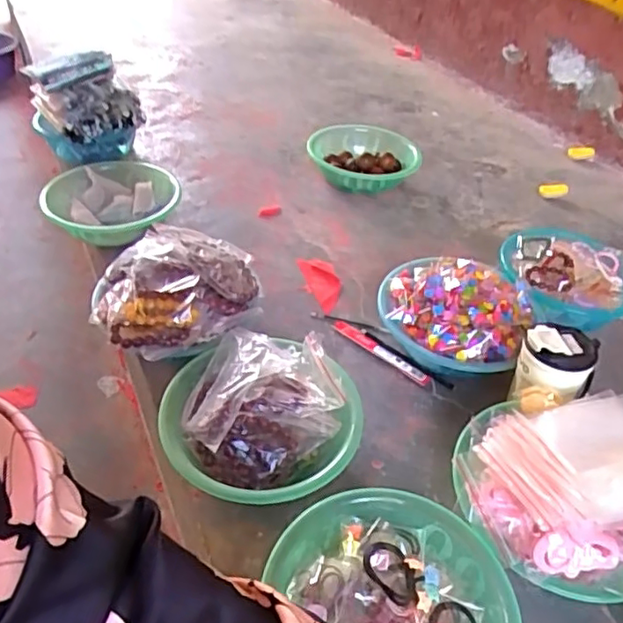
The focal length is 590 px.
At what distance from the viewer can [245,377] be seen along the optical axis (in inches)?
28.29

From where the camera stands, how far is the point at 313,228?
117.1cm

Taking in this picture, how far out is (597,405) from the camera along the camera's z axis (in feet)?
2.22

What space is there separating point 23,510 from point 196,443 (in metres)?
0.45

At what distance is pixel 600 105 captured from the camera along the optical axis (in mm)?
1431

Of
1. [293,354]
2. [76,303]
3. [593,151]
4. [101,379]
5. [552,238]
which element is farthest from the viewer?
[593,151]

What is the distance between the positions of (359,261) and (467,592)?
0.62m

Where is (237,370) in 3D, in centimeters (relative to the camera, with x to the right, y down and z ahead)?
(-9.2, 7.2, 73.5)

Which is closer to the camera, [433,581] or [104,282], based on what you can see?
[433,581]

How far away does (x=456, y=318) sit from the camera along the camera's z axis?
833 mm

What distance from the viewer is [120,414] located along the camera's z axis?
106.3 cm

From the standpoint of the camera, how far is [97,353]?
3.760ft

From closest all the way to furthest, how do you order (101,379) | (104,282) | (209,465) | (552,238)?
(209,465) < (104,282) < (552,238) < (101,379)

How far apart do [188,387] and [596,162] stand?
3.845 feet

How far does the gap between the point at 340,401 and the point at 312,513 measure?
0.484 ft

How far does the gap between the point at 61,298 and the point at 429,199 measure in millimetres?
815

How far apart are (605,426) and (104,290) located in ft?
2.25

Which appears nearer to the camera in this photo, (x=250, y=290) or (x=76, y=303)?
(x=250, y=290)

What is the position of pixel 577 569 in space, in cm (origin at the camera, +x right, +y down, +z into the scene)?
(25.6, 24.9, 57.1)

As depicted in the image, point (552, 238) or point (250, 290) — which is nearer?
point (250, 290)

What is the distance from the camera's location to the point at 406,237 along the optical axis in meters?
1.24

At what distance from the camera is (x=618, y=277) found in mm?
970

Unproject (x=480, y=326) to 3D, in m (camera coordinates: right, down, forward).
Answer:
(0.235, 0.021, 0.827)
